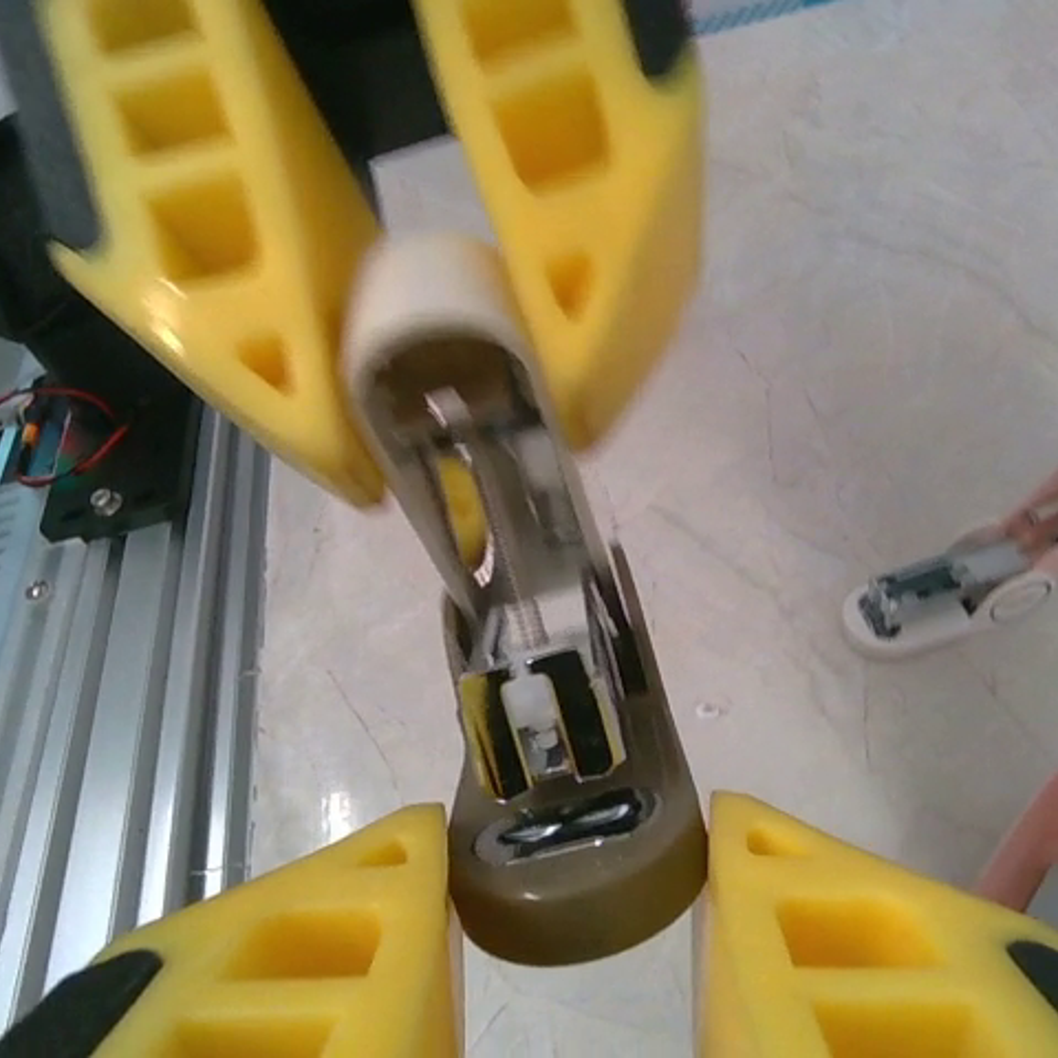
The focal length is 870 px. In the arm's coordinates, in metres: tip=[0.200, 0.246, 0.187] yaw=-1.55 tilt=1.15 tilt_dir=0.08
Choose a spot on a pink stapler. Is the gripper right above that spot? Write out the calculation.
Pink stapler: pixel (992, 578)
Where the gripper would land: (572, 858)
Offset right in the image ≈ 0.120 m
Offset up in the image ≈ 0.137 m
Image right, in the arm's axes = (cos(yaw), sin(yaw)) = (cos(-1.55), sin(-1.55)) = (0.021, -1.000)
Image up, in the arm's axes = (-sin(yaw), cos(yaw)) = (1.000, 0.021)
Move = offset right * image right + offset up * image up = 0.120 * (0.021, -1.000) + 0.137 * (1.000, 0.021) = (0.140, -0.117) m
Target = tip + move = (0.200, 0.246) + (0.140, -0.117) = (0.340, 0.129) m
Distance to move = sqrt(0.140^2 + (-0.117)^2) = 0.182 m
Lined up (within 0.02 m)? 0.182 >= 0.02, so no
